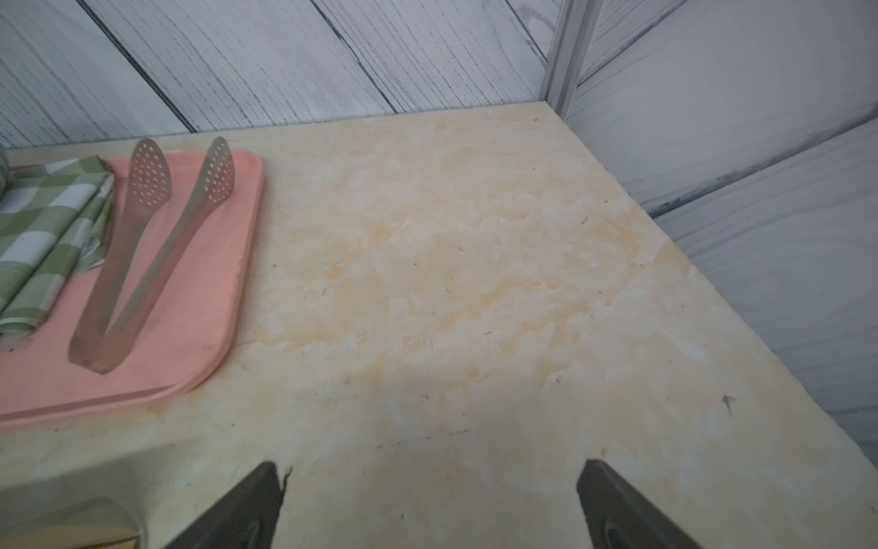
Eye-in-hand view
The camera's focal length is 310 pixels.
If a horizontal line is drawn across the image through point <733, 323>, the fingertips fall below it.
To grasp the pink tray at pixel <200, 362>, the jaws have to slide left.
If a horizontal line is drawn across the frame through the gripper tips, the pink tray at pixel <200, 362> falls above it.
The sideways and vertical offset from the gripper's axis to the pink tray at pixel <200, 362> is 131 millimeters to the left and 22 millimeters down.
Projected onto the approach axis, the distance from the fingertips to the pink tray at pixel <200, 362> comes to 73 millimeters.
